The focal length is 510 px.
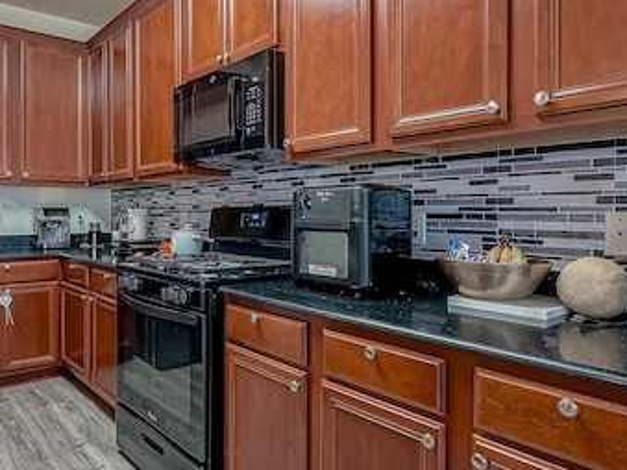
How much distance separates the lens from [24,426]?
250 cm

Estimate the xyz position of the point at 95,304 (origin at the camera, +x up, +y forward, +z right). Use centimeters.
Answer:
(-39, 271, -122)

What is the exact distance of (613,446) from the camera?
39.2 inches

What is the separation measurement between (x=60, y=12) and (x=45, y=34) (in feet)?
0.81

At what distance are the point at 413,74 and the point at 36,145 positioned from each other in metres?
2.73

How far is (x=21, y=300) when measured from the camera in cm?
296

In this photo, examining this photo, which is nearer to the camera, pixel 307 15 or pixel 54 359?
pixel 307 15

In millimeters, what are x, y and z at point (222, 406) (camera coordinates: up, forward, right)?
(-610, 1841, -337)

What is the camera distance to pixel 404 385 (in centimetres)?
130

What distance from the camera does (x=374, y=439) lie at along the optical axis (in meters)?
1.38

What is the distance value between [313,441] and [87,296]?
1799 millimetres

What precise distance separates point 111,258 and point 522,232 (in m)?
2.01

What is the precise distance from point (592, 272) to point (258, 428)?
105 cm

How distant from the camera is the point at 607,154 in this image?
158 cm

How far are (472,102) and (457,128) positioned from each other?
0.26 feet

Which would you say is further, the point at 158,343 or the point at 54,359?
the point at 54,359

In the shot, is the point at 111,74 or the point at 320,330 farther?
the point at 111,74

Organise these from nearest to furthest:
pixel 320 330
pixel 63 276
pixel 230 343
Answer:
pixel 320 330 → pixel 230 343 → pixel 63 276

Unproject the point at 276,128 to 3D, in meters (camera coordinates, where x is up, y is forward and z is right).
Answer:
(0.42, 2.03, -0.16)

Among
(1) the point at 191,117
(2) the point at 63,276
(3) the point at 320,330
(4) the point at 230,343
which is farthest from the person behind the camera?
(2) the point at 63,276

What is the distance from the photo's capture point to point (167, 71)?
8.64ft

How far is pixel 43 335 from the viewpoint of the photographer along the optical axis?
306 cm

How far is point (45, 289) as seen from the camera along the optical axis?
3049 millimetres
